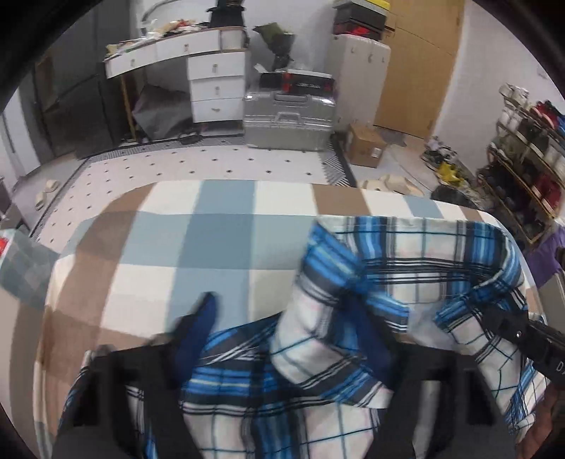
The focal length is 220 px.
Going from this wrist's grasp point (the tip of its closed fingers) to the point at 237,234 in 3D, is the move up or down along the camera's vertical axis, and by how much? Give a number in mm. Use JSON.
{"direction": "up", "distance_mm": 41}

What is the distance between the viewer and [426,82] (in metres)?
1.282

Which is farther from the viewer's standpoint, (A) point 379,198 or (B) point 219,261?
(A) point 379,198

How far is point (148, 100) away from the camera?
1135mm

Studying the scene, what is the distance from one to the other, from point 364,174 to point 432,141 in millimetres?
986

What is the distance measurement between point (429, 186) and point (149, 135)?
74.42 inches

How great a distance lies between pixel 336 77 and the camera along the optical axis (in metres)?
0.981

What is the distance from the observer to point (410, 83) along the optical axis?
1321mm

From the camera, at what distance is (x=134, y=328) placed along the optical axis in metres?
0.146

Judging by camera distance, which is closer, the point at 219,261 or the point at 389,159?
the point at 219,261

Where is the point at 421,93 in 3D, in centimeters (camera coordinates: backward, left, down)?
(-137.4, -126.1, -135.6)

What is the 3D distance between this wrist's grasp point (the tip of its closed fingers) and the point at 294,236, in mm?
109

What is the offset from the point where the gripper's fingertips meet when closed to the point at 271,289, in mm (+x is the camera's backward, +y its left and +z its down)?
(-61, 12, 9)

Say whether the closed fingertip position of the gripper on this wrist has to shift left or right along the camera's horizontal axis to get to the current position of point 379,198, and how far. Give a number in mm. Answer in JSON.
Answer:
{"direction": "right", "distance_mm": 136}

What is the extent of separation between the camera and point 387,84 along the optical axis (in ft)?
4.459

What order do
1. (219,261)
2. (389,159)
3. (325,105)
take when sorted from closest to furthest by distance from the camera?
1. (219,261)
2. (325,105)
3. (389,159)

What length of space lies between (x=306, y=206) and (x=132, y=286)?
8.40 inches

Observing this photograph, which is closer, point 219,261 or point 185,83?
point 219,261

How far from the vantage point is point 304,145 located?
1143 millimetres

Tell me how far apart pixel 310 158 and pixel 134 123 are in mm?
1324

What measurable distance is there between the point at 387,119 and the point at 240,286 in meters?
2.080

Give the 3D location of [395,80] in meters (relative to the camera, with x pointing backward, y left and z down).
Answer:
(-1.318, -0.951, -1.369)

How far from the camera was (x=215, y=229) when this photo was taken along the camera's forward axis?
22.8 cm

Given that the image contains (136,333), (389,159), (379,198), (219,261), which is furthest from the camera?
(389,159)

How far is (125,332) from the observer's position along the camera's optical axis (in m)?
0.141

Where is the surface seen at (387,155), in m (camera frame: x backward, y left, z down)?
(-1.275, -0.690, -0.571)

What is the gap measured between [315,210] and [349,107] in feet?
3.961
